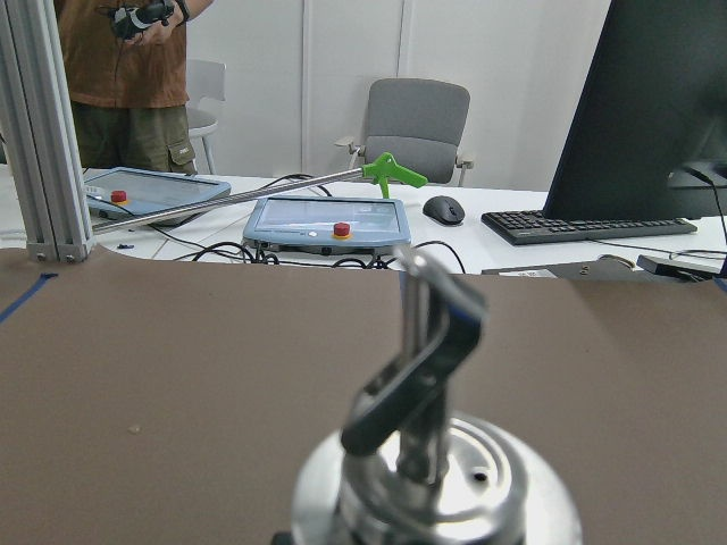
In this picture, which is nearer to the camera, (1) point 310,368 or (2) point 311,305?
(1) point 310,368

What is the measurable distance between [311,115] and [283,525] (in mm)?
2280

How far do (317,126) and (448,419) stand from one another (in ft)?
7.83

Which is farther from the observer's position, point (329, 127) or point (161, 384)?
point (329, 127)

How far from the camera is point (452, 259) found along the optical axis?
3.013 feet

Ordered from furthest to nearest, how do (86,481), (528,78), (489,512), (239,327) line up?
(528,78) → (239,327) → (86,481) → (489,512)

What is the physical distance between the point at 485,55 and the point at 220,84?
1.15m

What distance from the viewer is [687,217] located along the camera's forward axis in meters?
0.80

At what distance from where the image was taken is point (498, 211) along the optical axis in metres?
1.17

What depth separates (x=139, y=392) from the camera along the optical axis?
0.42 m

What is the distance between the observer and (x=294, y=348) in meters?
0.49

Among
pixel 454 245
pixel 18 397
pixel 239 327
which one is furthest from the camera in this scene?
pixel 454 245

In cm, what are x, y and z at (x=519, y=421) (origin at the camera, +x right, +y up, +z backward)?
(12.4, -12.1, -42.1)

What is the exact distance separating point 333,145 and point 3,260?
198.5cm

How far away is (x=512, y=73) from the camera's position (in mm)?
2356

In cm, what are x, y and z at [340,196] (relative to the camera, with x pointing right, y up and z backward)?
(-5.4, 16.0, -113.8)

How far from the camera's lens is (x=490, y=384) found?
46.0cm

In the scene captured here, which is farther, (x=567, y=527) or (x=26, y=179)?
(x=26, y=179)

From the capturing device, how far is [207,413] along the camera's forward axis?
0.41m

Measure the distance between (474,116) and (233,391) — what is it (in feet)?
7.39

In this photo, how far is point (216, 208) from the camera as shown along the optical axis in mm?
1081

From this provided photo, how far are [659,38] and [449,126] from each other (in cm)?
165.7

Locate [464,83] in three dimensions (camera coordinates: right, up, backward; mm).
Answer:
(448, 847, -2374)
